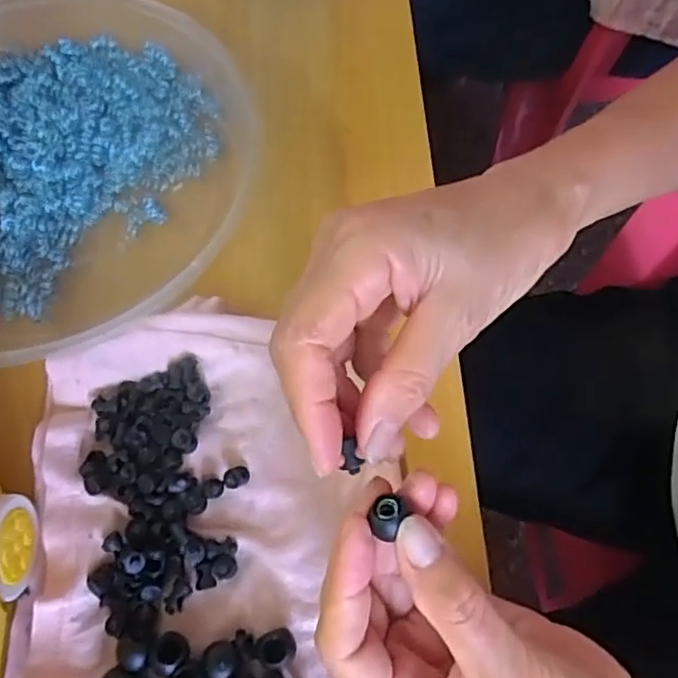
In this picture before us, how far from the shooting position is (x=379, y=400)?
0.710 ft

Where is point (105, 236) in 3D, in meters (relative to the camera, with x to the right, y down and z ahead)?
(-0.126, -0.056, 0.335)

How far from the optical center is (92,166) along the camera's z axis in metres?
0.34

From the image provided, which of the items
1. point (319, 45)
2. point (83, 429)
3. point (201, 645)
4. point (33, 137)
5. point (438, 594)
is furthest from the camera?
point (319, 45)

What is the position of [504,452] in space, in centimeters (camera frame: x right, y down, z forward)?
(12.1, 8.2, 47.2)

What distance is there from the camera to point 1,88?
14.19 inches

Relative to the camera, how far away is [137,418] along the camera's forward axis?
0.28 meters

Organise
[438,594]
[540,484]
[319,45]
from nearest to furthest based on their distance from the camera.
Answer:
[438,594] < [319,45] < [540,484]

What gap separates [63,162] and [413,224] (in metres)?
0.22

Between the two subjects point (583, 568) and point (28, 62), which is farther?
point (583, 568)

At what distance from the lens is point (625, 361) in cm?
44.7

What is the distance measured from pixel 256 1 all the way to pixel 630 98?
0.25 meters

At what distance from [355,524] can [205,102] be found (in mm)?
263

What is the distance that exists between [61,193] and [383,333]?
0.659 ft

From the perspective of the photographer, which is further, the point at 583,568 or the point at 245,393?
the point at 583,568

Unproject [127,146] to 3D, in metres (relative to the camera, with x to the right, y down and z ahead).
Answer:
(-0.119, -0.109, 0.347)

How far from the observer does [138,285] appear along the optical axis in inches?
12.96

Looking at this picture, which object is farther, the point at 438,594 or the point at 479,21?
the point at 479,21

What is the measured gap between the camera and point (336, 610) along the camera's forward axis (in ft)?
0.71

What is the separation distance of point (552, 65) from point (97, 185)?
1.719ft

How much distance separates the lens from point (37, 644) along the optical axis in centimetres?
25.8

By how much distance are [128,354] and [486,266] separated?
168mm

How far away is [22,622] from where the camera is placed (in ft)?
0.88
